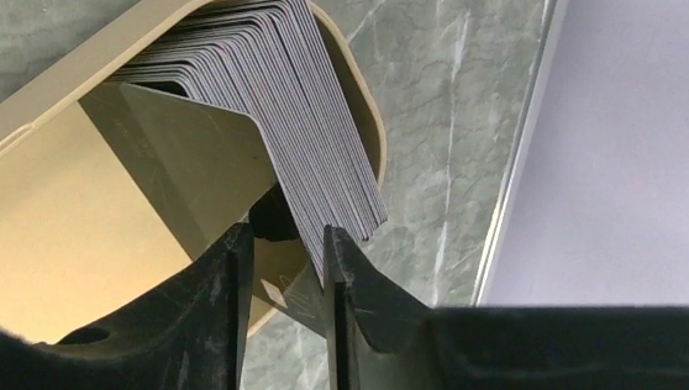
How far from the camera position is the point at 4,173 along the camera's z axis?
0.153 meters

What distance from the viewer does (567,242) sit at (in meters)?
0.346

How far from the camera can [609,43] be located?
313 mm

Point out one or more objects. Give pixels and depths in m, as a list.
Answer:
- cards (294, 85): 0.144 m

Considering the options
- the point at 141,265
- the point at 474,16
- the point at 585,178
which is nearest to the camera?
the point at 141,265

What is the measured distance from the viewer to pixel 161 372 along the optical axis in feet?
0.197

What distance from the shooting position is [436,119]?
262mm

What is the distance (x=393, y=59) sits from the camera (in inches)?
9.16

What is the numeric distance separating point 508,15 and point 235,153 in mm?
180

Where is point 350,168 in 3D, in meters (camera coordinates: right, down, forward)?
(0.001, -0.008, 0.167)

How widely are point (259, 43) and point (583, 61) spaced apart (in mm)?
256

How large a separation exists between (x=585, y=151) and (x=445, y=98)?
12.1cm

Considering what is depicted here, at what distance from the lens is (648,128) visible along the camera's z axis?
29.9 cm

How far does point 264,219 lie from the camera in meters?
0.158

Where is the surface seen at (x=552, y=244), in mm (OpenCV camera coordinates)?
(133, 32, 355)

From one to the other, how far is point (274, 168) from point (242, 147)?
0.033 ft

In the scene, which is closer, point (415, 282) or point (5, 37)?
point (5, 37)

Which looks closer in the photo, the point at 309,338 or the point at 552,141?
the point at 309,338
